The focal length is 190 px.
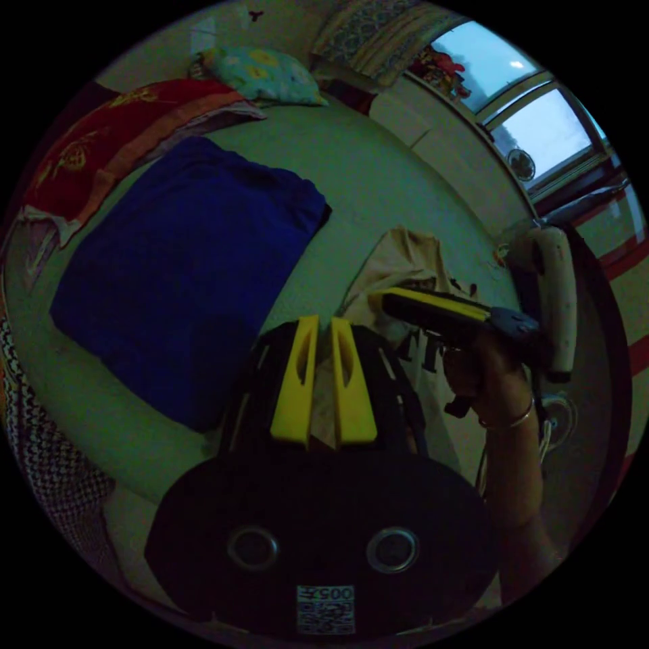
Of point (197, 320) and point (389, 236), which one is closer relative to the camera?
point (197, 320)

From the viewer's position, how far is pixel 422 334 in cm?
35.8

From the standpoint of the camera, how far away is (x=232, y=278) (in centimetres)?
20.7

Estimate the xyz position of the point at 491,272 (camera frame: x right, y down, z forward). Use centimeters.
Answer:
(93.3, -33.1, 81.4)

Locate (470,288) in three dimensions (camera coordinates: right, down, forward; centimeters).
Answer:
(49.0, -14.5, 53.2)

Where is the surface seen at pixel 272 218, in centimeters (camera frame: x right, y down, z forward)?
(-8.2, -16.5, 24.5)

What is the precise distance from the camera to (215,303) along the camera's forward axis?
194mm

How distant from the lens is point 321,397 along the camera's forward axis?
9.53 inches

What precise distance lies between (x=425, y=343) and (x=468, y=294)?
1.053 ft

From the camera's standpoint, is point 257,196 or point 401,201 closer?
point 257,196

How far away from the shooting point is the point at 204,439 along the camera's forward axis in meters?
0.186

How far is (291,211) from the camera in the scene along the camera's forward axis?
0.262 metres

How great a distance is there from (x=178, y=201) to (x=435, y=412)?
0.590m

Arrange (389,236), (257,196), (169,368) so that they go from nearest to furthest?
1. (169,368)
2. (257,196)
3. (389,236)

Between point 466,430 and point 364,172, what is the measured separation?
79.4cm

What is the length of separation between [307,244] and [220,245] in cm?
12.6

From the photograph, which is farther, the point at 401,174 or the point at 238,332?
the point at 401,174

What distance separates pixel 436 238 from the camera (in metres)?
0.420

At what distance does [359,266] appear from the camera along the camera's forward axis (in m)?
0.329

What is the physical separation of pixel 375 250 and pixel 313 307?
0.179 m

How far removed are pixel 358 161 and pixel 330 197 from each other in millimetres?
299

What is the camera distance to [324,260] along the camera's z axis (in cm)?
30.1

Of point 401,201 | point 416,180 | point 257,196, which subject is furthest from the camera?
point 416,180
